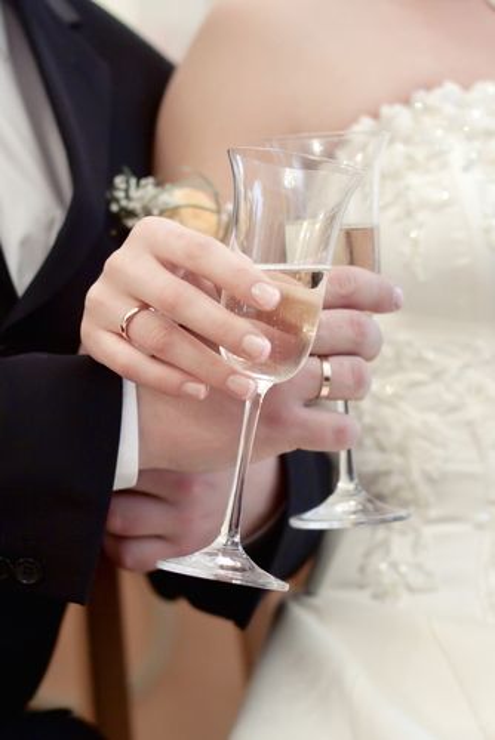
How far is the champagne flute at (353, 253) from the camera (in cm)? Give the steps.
Edges: (330, 132), (348, 529)
Actual span ≈ 22.1 cm
Span in the image = √((348 − 330)² + (529 − 132)²) = 397 px
Focal length ≈ 2040 px
Distance = focal length × actual span ÷ span in the image = 2040 × 22.1 ÷ 397 = 113.6 cm
